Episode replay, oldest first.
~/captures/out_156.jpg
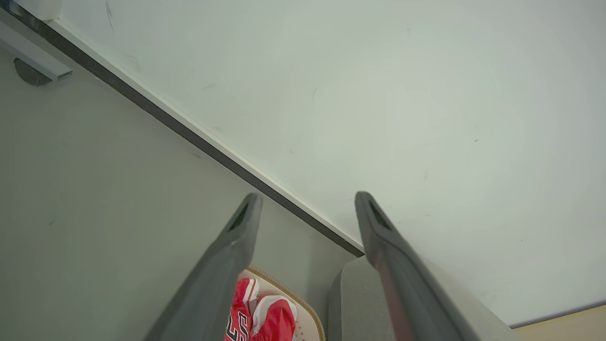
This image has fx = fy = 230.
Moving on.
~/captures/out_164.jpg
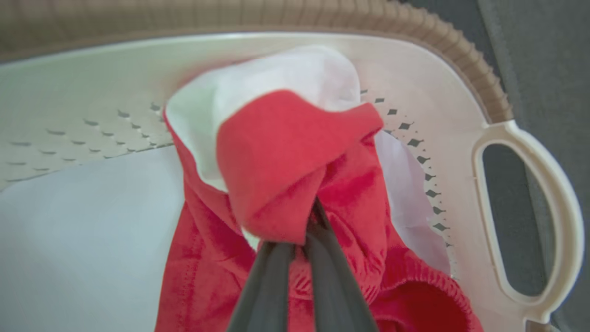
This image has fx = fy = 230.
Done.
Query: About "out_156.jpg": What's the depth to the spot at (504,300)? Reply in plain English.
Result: The depth at the spot at (504,300) is 113.3 cm.
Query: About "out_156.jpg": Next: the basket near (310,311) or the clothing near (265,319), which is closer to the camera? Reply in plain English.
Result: When the basket near (310,311) and the clothing near (265,319) are compared by distance to the camera, the closer is the clothing.
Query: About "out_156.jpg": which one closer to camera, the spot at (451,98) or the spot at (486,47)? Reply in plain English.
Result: Comparing how far the spot at (451,98) and the spot at (486,47) are from the camera, the nearer is the spot at (486,47).
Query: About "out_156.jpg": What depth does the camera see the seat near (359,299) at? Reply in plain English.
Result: In camera coordinates, the seat near (359,299) has a depth of 58.9 cm.
